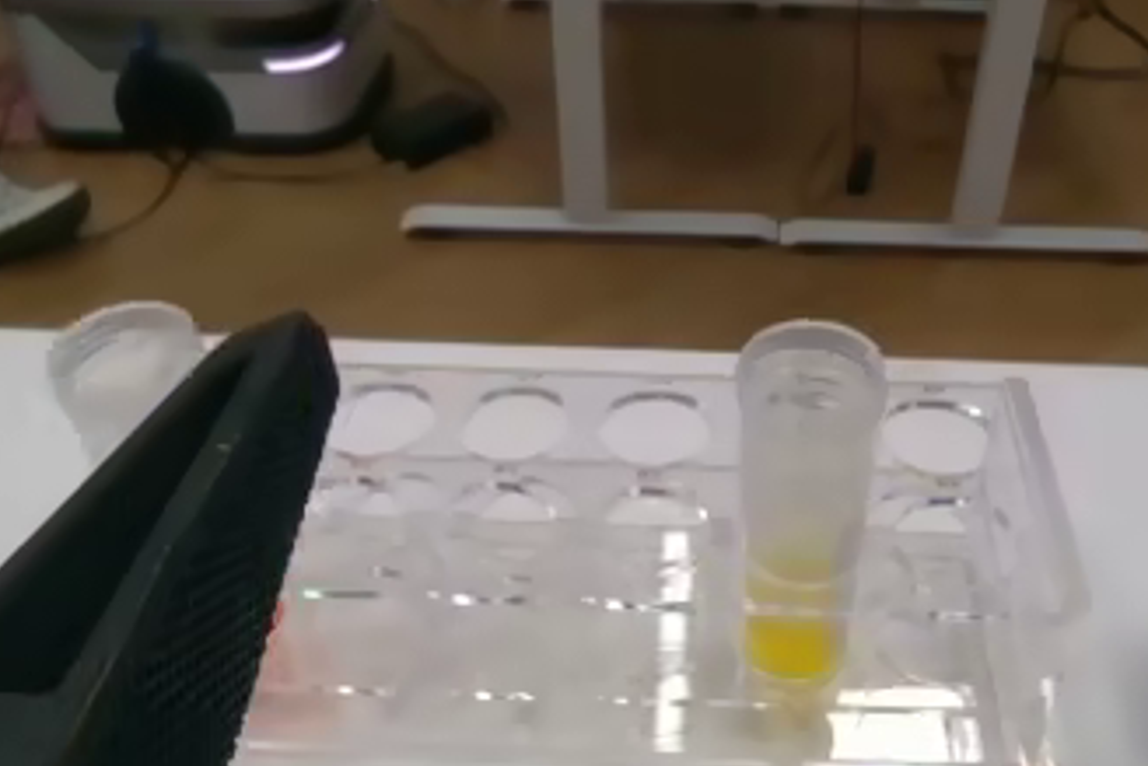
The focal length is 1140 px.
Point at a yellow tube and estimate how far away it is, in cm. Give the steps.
Location: (764, 362)
Opposite edges: (743, 507), (866, 503)
Span in pixels = √((866 − 743)² + (507 − 503)²) = 123 px
Physical span ≈ 2.6 cm
Depth = focal length × physical span / span in pixels = 1140 × 2.6 / 123 = 24.1 cm
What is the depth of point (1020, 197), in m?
1.893
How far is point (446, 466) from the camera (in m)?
0.294
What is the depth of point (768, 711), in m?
0.312
